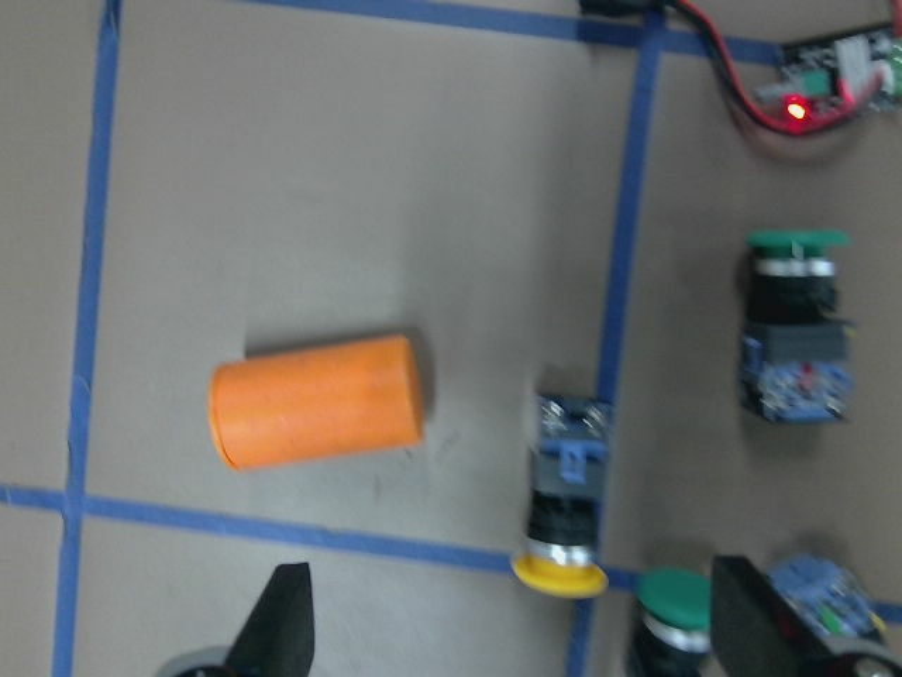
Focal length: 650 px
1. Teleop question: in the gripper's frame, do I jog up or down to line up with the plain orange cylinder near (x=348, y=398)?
up
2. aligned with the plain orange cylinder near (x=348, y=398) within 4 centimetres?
nope
